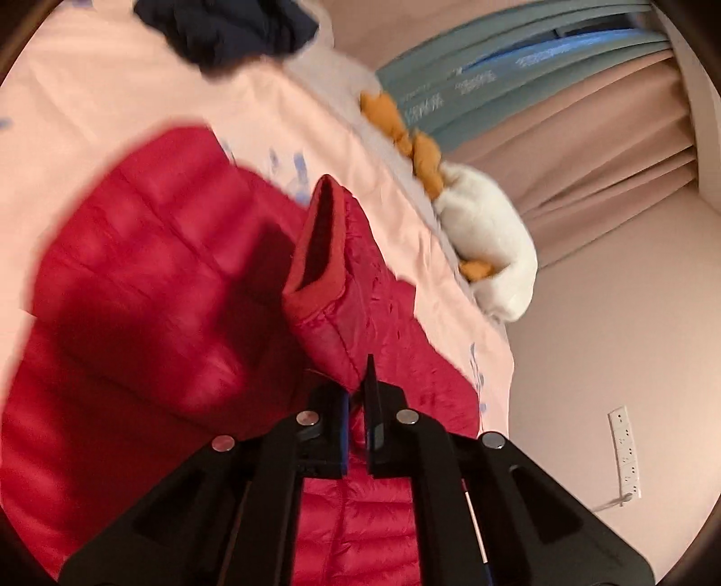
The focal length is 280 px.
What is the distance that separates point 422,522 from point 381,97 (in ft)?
2.770

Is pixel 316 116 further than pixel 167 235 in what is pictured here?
Yes

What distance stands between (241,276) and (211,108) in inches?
10.49

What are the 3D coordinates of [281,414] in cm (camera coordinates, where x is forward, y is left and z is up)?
(13.8, 4.1, -6.7)

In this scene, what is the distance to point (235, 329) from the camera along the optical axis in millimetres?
139

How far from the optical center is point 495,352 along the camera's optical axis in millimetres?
748

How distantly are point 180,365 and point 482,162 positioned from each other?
51.62 inches

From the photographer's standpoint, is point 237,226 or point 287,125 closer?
point 237,226

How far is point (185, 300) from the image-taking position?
119 millimetres

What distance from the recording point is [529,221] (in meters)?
1.189

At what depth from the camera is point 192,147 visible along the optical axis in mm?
138

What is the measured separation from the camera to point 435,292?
57.8cm

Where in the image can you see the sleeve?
[336,289]

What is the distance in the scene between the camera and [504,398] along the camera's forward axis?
74.2 centimetres

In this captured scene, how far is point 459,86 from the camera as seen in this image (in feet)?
2.793

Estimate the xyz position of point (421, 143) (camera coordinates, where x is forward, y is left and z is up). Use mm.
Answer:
(748, -195, 459)

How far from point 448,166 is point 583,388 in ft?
3.459

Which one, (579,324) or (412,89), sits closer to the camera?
(412,89)
